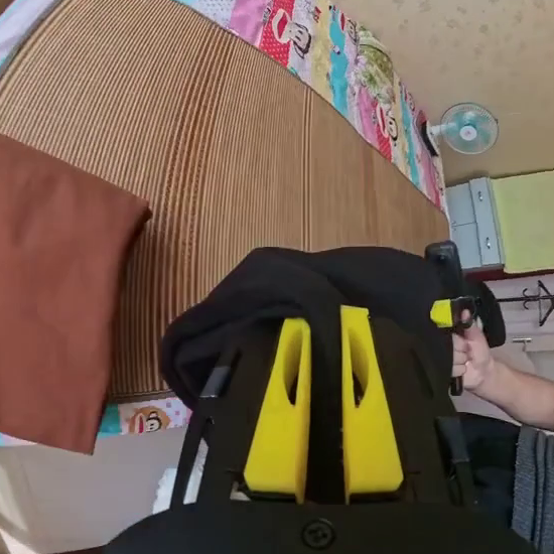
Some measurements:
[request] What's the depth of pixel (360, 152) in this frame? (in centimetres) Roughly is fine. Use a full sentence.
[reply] From where the picture was taken, pixel (360, 152) is about 90 centimetres away.
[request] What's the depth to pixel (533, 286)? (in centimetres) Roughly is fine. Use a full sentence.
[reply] The distance between the lens and pixel (533, 286) is 225 centimetres.
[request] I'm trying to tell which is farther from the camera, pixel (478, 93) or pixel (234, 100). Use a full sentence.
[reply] For pixel (478, 93) versus pixel (234, 100), the deeper object is pixel (478, 93).
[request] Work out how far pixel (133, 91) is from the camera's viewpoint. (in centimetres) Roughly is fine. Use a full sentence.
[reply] In camera coordinates, pixel (133, 91) has a depth of 40 centimetres.
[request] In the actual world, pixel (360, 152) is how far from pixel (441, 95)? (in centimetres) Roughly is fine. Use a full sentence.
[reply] The distance separating pixel (360, 152) and pixel (441, 95) is roughly 125 centimetres.
